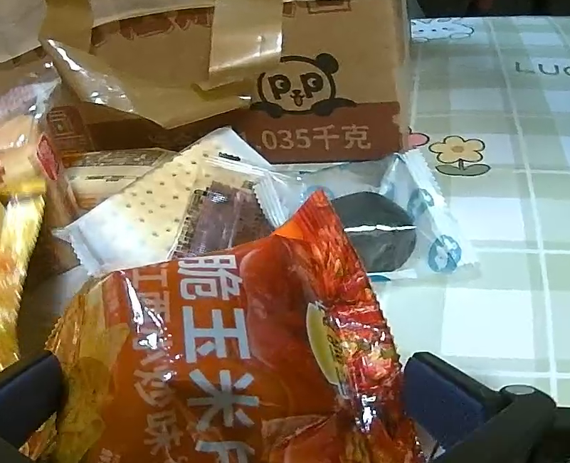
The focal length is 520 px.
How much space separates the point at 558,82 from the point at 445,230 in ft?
0.647

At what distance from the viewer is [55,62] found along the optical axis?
225 millimetres

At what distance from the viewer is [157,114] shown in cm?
21.8

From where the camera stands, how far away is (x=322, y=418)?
114mm

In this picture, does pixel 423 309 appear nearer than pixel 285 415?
No

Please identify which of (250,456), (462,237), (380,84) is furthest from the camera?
(380,84)

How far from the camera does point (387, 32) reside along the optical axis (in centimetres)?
23.7

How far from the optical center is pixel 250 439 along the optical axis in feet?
0.357

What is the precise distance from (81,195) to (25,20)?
0.364 feet

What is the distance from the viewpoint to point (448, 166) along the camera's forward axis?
0.270 meters

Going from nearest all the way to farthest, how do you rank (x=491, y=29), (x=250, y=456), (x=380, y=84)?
1. (x=250, y=456)
2. (x=380, y=84)
3. (x=491, y=29)

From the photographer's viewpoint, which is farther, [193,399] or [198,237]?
[198,237]

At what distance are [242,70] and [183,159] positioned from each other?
6.2 cm

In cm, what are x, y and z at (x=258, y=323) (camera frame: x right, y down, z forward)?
(-0.6, 2.1, 12.2)

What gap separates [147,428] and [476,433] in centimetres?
6.7

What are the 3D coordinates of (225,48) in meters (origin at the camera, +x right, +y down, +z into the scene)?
(-0.023, -0.075, 0.207)

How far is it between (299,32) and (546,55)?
0.770ft

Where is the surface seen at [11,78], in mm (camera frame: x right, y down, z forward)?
(-174, -99, 298)

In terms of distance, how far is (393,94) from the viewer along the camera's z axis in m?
0.256

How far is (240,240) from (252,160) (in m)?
0.052

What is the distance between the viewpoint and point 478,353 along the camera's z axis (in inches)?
7.04

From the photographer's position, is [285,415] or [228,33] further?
[228,33]

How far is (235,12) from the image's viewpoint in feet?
0.685
